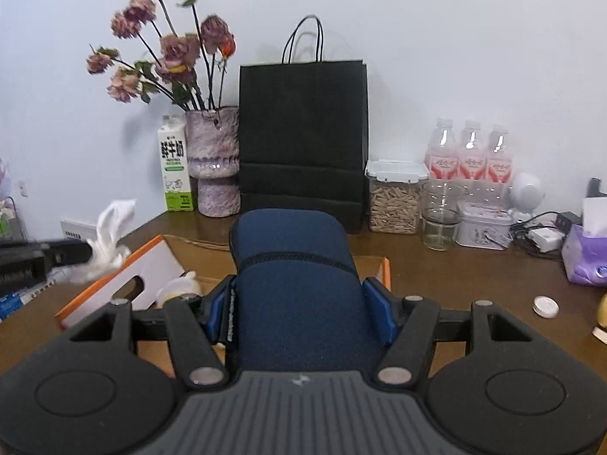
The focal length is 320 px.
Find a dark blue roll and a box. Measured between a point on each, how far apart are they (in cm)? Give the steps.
Dark blue roll: pixel (302, 314), depth ≈ 10.2 cm
Box: pixel (171, 135), depth ≈ 69.3 cm
Offset across the image ≈ 36.7 cm
Depth offset = 69.3 − 10.2 = 59.1 cm
Total distance = √(offset across the image² + depth offset²) = √(36.7² + 59.1²) = 69.6 cm
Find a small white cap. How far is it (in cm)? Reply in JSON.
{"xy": [546, 308], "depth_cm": 33.7}
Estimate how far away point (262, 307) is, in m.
0.105
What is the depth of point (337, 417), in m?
0.046
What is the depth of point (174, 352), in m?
0.064
